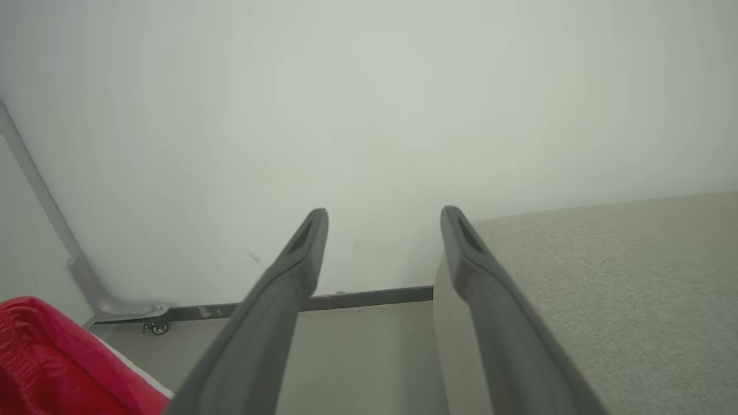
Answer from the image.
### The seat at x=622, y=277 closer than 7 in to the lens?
No.

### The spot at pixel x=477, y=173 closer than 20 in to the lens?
No.

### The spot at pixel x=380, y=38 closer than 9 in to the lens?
No.

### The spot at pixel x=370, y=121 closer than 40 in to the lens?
Yes.

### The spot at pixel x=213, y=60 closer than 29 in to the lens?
Yes.

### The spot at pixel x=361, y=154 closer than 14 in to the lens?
No.

